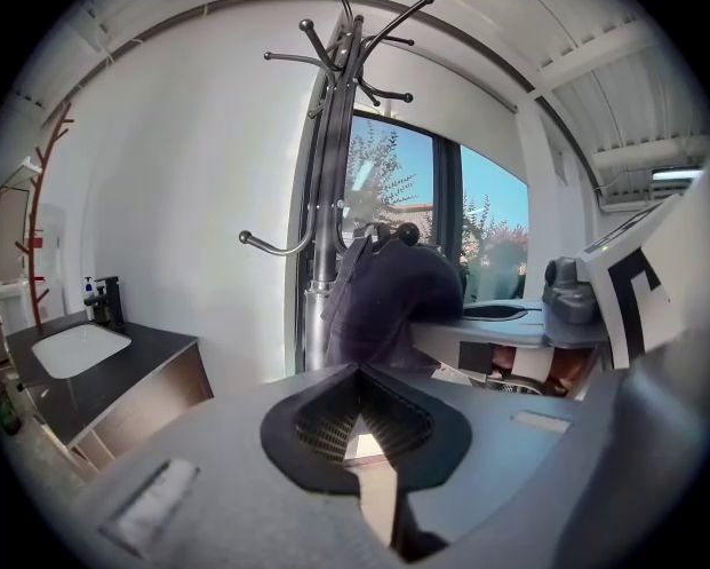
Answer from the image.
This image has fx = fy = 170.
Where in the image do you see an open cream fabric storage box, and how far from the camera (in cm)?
I don't see an open cream fabric storage box.

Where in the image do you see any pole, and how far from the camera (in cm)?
(x=328, y=166), 21.2 cm

